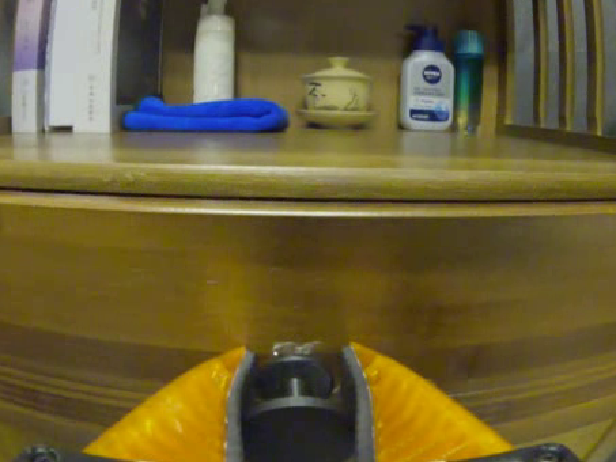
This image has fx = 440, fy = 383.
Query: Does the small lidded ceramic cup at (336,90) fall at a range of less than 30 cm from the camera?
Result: No.
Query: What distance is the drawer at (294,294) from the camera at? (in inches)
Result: 5.8
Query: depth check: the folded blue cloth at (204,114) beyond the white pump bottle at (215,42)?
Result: No.
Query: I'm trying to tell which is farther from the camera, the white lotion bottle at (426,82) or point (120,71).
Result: white lotion bottle at (426,82)
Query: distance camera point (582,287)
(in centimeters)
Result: 15.2
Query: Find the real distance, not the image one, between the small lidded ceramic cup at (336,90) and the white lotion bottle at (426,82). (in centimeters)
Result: 11.8
